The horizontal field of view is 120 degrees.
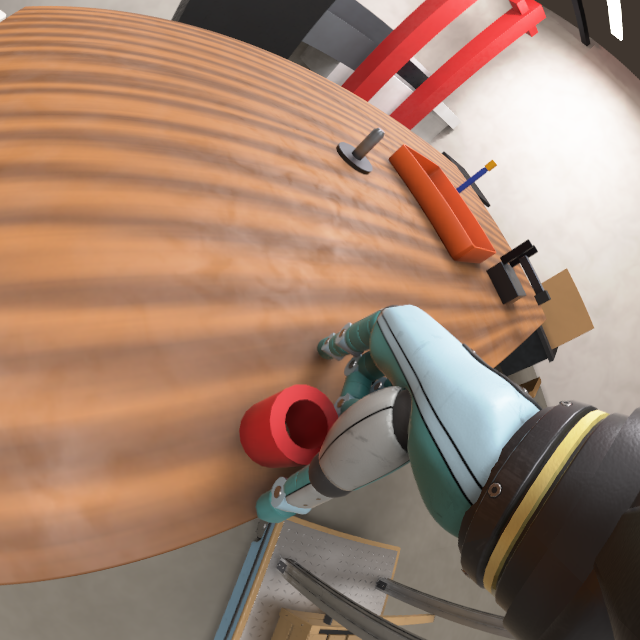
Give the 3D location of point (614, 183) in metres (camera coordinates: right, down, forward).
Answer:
(3.845, -1.782, 2.344)

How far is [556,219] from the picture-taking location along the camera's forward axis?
3103 mm

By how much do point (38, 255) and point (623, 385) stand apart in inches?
192.25

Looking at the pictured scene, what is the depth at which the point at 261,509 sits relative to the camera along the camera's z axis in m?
0.137

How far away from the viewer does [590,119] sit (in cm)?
233.8

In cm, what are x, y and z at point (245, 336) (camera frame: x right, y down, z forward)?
(-4.8, 1.1, 19.4)

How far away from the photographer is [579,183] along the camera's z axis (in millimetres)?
2740

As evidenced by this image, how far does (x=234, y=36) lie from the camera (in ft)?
4.063

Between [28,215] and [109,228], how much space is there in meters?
0.063

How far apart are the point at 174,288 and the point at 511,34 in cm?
473.4

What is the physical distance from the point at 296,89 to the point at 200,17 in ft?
5.023

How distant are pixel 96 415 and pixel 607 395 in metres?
4.821

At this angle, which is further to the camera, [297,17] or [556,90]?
[556,90]

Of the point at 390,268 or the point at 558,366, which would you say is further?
the point at 558,366

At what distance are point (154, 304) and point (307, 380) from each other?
0.113 m

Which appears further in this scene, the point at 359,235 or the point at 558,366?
the point at 558,366

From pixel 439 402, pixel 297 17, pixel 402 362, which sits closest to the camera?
pixel 439 402

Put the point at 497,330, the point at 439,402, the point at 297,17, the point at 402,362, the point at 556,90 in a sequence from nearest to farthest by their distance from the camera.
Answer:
the point at 439,402, the point at 402,362, the point at 497,330, the point at 297,17, the point at 556,90

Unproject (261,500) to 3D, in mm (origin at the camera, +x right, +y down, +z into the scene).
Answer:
(-31, 96, 140)

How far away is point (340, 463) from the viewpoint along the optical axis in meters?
0.101

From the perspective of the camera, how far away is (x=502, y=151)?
3.493 meters

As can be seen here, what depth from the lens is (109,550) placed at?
0.296ft

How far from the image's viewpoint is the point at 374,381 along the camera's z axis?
0.182 metres
